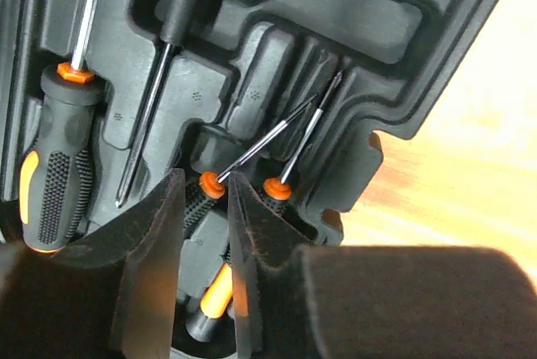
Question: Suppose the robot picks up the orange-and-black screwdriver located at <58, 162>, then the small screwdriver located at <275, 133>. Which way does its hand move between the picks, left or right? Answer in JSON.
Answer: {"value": "right"}

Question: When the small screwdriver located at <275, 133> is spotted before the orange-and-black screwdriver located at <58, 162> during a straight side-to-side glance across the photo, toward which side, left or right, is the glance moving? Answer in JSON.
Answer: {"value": "left"}

